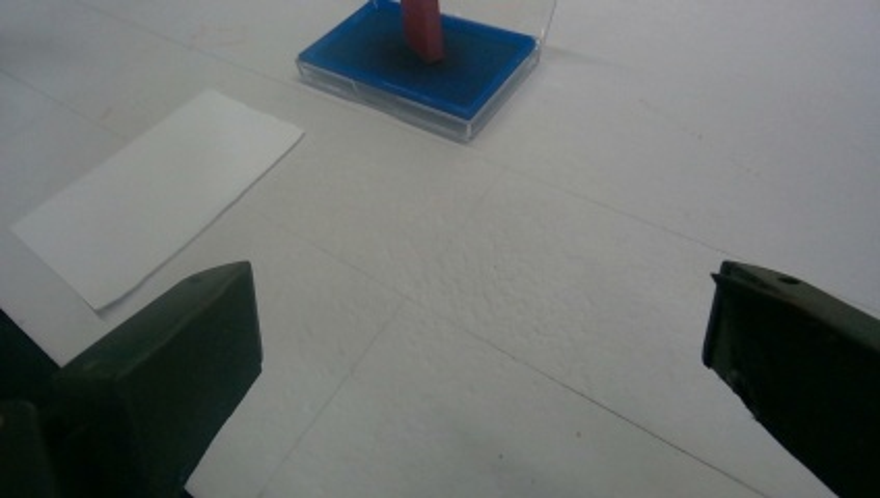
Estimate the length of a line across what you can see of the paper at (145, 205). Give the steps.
True size ≈ 14.4 cm
Edges: (55, 269), (273, 117)
Apparent size = sqrt((273 - 55)^2 + (269 - 117)^2) = 266 px
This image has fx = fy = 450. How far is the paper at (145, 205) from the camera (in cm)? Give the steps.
Distance from the camera = focal length * true size / apparent size = 450 * 14.4 / 266 = 24.4 cm
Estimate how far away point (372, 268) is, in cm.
21.5
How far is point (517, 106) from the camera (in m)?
0.27
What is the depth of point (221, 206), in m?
0.25
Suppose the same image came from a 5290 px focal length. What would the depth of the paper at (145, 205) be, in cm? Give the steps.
Distance from the camera = focal length * true size / apparent size = 5290 * 14.4 / 266 = 286.4 cm
